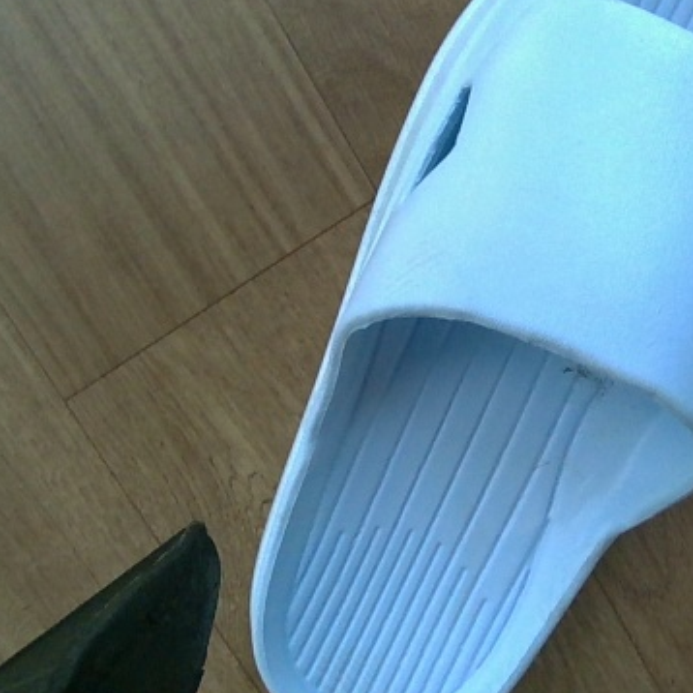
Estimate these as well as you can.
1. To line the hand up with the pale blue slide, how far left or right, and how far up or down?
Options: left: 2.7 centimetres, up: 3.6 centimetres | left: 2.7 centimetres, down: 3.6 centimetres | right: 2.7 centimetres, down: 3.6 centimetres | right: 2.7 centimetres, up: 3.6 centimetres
right: 2.7 centimetres, up: 3.6 centimetres
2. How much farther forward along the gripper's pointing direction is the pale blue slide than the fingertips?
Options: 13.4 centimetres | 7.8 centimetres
7.8 centimetres
